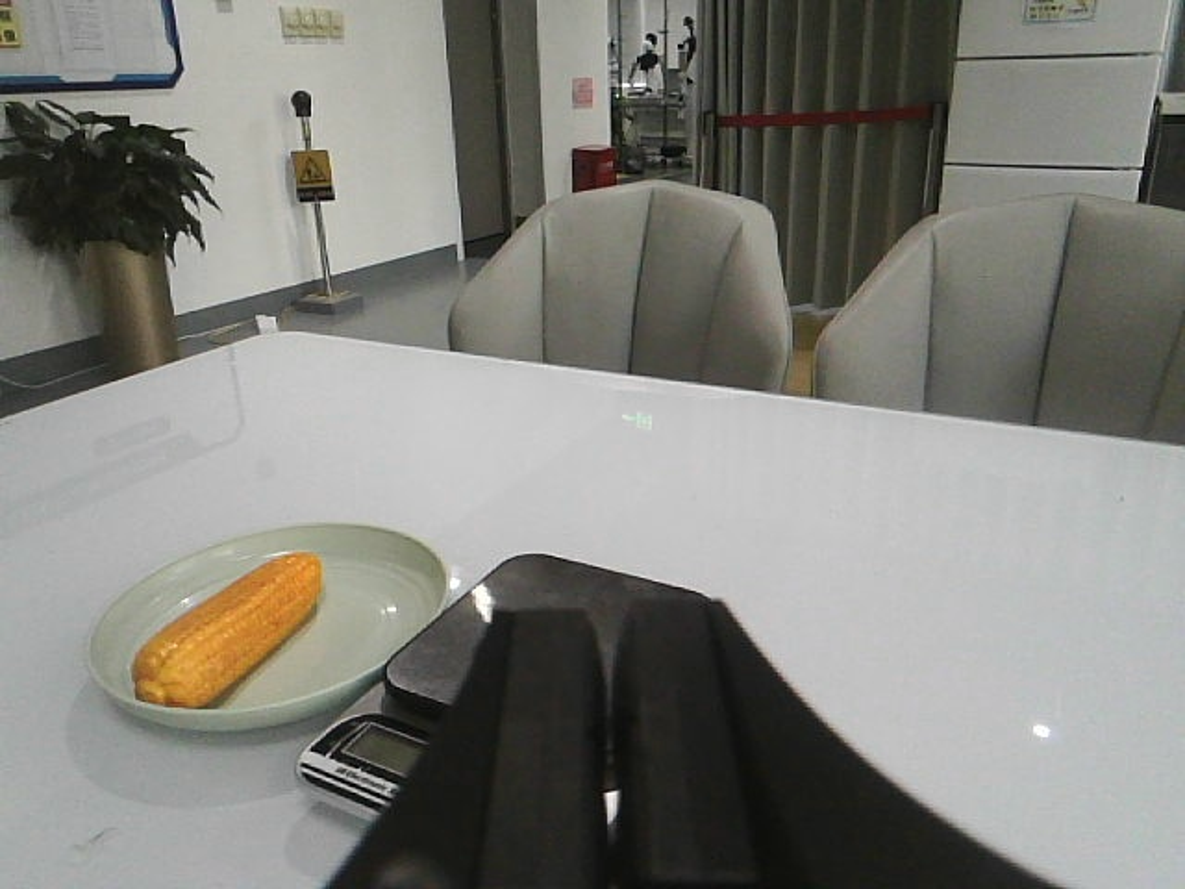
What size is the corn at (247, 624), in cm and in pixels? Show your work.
Actual size ~ 12.1 cm
Opposite edges: (137, 698), (321, 575)
Size in pixels = sqrt((321 - 137)**2 + (698 - 575)**2) = 221 px
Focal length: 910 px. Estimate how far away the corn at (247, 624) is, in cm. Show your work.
Depth = focal length * actual size / size in pixels = 910 * 12.1 / 221 = 49.8 cm
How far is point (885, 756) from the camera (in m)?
0.442
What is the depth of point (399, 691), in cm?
44.1
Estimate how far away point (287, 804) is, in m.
0.424
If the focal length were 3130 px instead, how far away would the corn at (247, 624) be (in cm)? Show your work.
Depth = focal length * actual size / size in pixels = 3130 * 12.1 / 221 = 171.4 cm
